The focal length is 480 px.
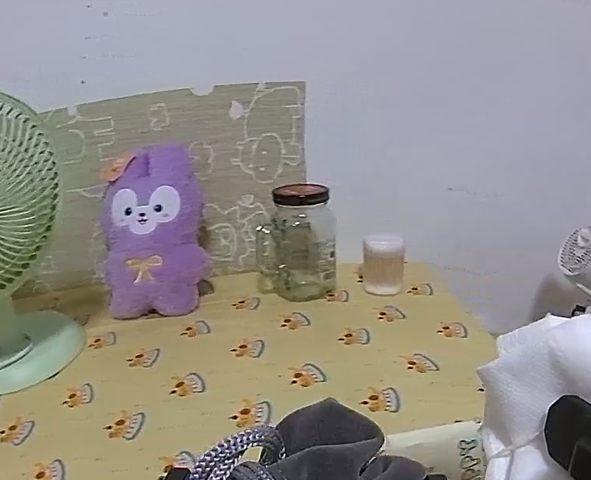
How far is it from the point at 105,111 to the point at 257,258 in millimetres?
312

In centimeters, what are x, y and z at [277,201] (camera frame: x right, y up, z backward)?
(-2.2, 4.8, -59.6)

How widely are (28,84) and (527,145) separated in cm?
76.3

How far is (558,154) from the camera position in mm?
748

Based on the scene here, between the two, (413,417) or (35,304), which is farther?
(35,304)

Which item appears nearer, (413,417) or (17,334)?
(413,417)

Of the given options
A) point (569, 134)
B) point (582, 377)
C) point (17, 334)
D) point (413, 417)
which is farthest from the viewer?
point (569, 134)

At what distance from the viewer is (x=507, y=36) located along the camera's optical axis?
67.3 cm

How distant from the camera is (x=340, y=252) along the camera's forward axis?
2.411ft

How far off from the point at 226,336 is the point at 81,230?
29.1 centimetres

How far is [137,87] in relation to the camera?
615 millimetres

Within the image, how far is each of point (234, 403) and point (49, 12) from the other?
0.572 metres

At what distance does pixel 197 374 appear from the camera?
18.38 inches

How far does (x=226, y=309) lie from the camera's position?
0.606 m

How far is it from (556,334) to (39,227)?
17.96 inches

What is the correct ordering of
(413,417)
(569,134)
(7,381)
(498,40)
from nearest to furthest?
(413,417) < (7,381) < (498,40) < (569,134)

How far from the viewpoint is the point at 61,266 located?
66.4 cm

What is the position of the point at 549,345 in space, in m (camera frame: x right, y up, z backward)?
(0.070, -0.026, -0.117)

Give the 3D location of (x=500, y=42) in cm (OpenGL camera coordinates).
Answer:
(31.4, 33.1, -67.5)

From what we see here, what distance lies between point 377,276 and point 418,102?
0.273 m

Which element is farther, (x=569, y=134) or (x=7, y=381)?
(x=569, y=134)

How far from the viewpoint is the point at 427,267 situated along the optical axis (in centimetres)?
77.0

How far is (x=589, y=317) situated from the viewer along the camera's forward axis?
0.118 meters
